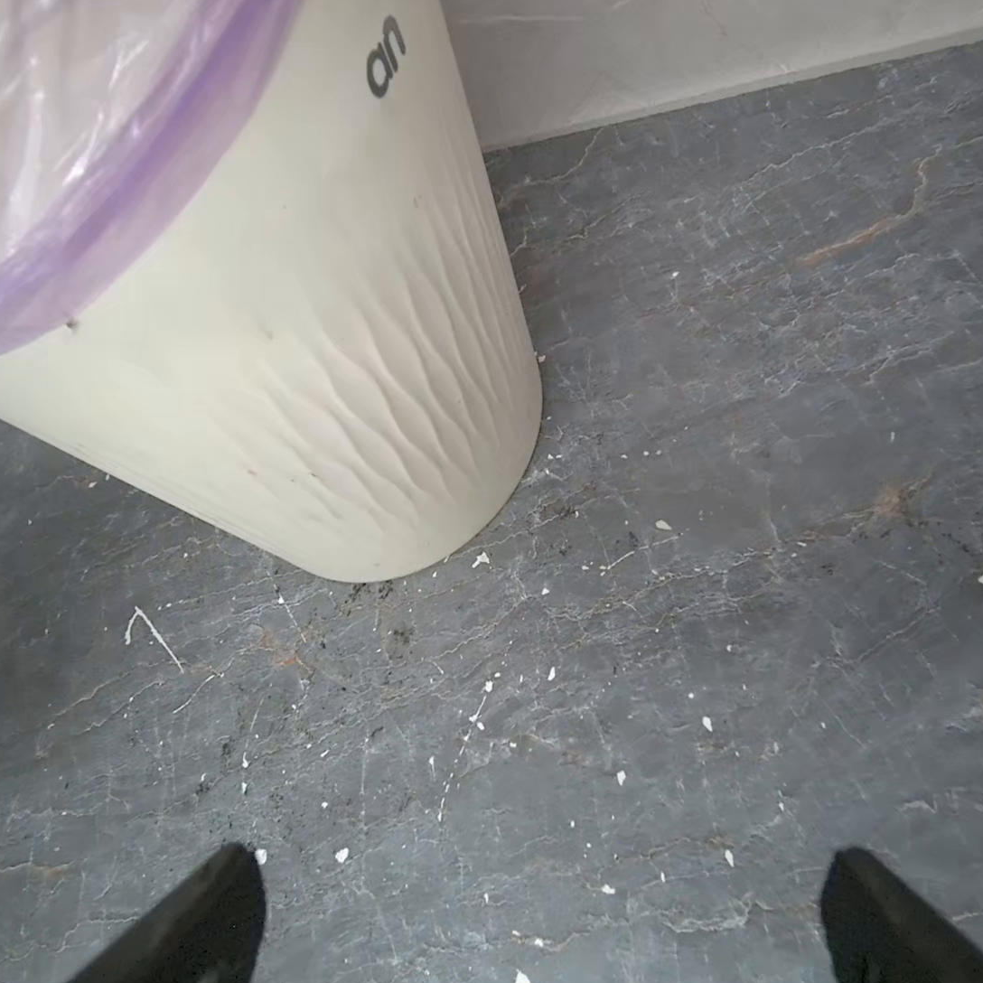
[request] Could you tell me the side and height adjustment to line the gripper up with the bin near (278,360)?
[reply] 3.5 inches left, then 1.6 inches up
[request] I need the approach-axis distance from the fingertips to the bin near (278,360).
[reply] about 5.8 inches
